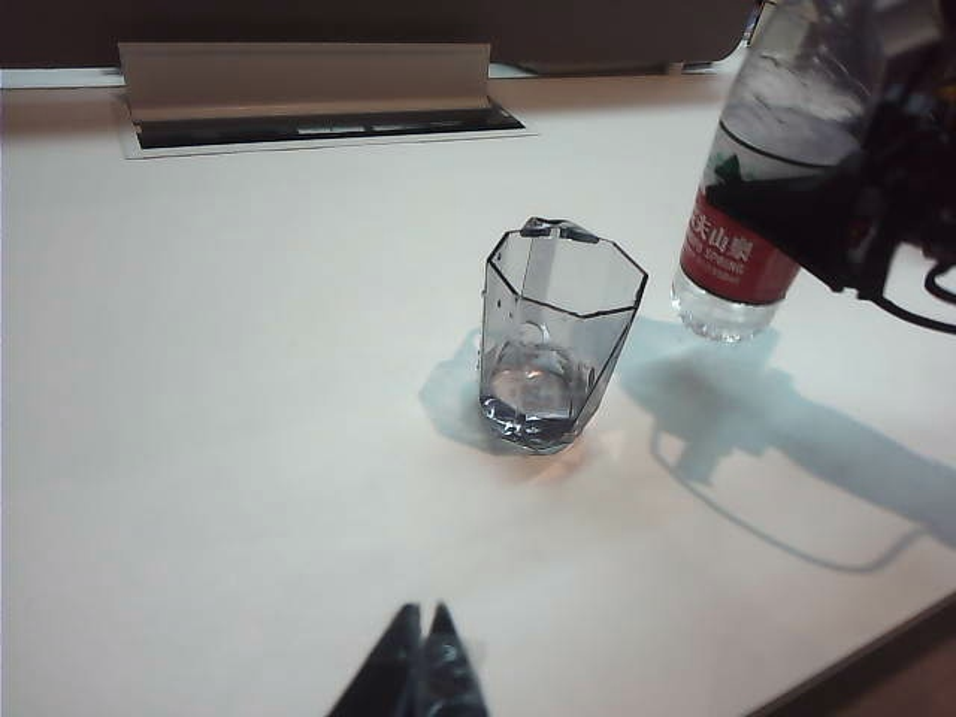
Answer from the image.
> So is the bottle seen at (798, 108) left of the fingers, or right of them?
right
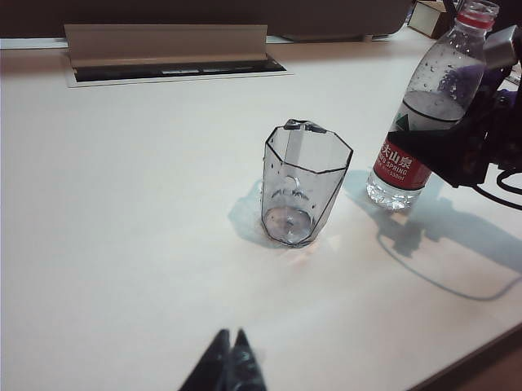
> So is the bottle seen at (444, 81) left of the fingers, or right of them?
right
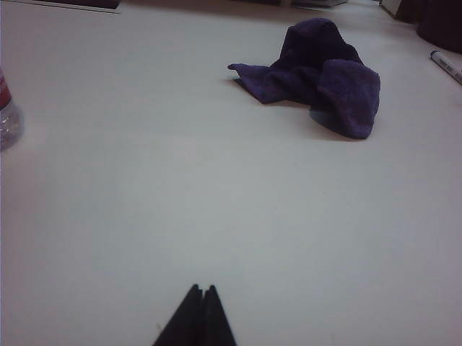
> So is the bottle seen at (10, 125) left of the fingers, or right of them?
left
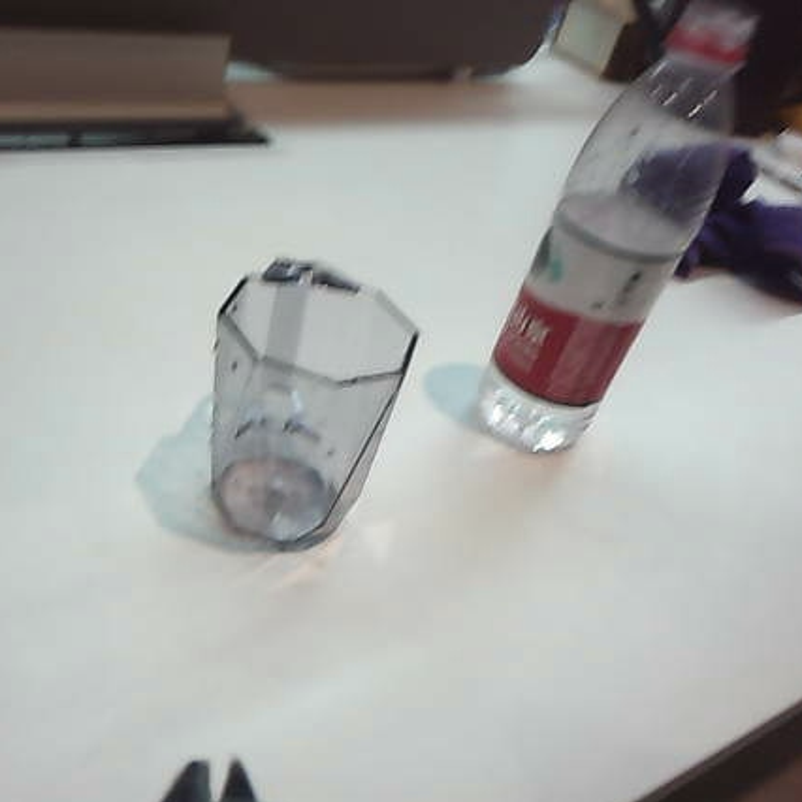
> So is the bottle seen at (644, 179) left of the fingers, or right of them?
right
